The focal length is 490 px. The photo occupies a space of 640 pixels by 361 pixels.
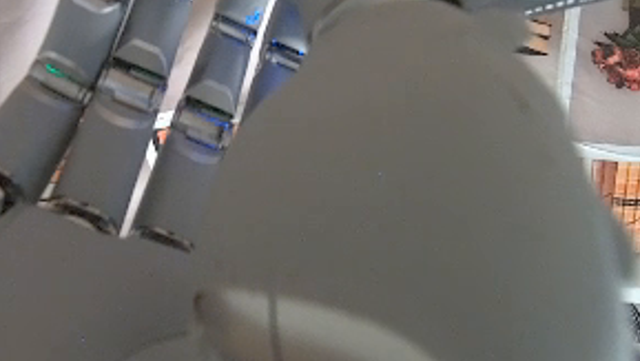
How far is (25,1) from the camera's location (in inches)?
17.29

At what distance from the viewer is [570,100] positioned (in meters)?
0.645

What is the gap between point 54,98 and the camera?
94 millimetres

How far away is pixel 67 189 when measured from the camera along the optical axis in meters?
0.091

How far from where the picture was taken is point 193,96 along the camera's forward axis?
0.120 meters

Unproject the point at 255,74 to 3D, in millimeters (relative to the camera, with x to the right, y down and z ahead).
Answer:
(-17, -26, 128)

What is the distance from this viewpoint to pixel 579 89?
0.647 m

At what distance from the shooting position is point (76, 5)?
99 millimetres

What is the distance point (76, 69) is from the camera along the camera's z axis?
9.8 cm

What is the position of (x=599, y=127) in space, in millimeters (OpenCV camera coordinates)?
(310, -63, 662)

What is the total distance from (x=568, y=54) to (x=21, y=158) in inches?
25.79

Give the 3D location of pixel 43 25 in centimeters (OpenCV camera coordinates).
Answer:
(-28.3, -14.7, 44.7)

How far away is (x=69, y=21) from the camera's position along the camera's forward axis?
98 mm
